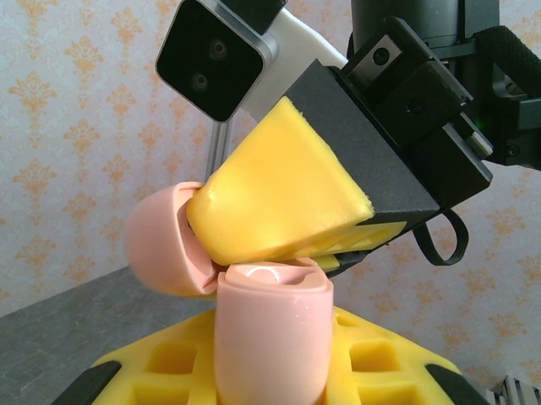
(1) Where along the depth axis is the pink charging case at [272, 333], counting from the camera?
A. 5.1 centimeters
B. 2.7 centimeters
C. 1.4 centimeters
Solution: A.
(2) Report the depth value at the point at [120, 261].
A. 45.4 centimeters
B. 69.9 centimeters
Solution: B.
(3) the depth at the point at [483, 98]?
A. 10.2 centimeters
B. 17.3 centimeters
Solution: B.
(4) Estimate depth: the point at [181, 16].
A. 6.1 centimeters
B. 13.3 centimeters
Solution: B.
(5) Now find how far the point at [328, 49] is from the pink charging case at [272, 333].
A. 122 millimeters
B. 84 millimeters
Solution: A.
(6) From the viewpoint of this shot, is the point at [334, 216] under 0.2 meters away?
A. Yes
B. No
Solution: A.
